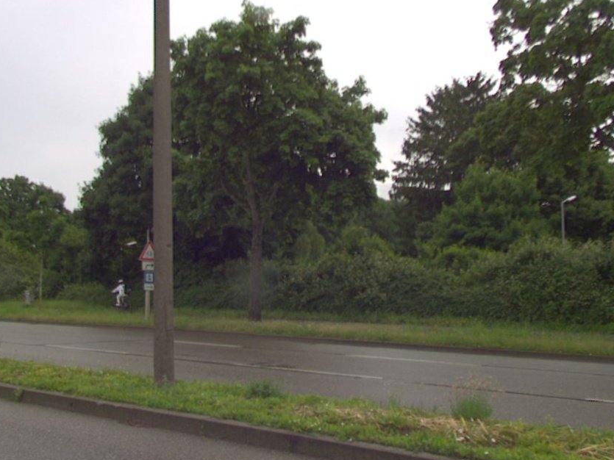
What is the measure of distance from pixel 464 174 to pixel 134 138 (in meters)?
22.9

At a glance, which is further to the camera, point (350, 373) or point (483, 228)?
point (483, 228)

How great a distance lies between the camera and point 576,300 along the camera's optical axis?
23712 millimetres

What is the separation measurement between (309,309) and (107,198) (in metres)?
12.5

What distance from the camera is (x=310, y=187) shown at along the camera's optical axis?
28174 millimetres

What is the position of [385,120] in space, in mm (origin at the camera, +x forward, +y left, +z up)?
(27315, -2799, 3890)

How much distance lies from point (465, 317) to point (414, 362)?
1125 cm

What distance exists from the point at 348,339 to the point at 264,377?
9078 mm

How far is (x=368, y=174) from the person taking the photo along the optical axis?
23166 millimetres

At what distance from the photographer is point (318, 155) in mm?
22636

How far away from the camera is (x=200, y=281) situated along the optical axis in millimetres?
34522

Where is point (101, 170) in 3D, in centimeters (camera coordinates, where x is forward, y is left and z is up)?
(3920, 1123, 319)

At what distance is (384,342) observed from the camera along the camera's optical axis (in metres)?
19.5

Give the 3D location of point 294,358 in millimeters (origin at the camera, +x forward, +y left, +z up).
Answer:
(15219, 285, -2608)

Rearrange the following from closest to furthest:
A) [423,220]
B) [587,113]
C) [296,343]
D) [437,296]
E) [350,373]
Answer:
[350,373], [587,113], [296,343], [437,296], [423,220]

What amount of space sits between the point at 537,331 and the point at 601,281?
5763mm

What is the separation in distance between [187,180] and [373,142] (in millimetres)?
8250

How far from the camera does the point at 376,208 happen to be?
24.1 metres

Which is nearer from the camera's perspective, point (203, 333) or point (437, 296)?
point (203, 333)

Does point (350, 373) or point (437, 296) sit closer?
point (350, 373)

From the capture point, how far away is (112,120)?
36.1m

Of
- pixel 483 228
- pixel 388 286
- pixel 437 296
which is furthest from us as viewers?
pixel 483 228

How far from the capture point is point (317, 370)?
12.7 m
